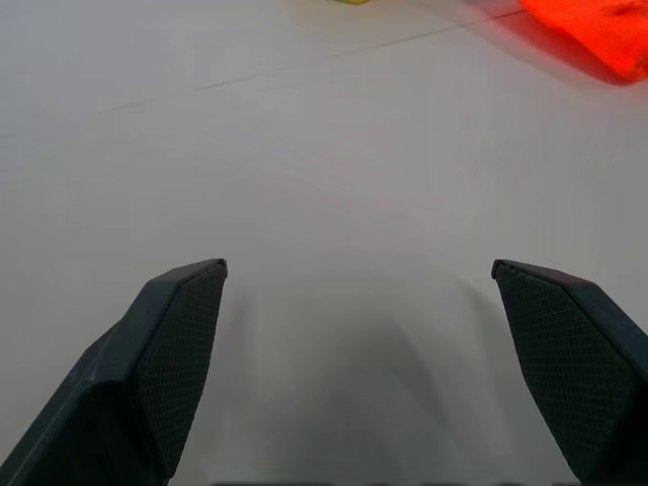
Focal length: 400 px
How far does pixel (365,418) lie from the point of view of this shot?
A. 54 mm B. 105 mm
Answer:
B
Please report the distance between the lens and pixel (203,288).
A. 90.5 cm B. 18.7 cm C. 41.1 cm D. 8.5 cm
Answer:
D
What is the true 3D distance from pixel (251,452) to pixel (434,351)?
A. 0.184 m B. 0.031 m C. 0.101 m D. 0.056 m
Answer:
D
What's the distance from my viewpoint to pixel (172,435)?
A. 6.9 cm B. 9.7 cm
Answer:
A
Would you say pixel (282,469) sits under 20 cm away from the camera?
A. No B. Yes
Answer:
B
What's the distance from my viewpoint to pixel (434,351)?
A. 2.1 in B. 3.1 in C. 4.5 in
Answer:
C
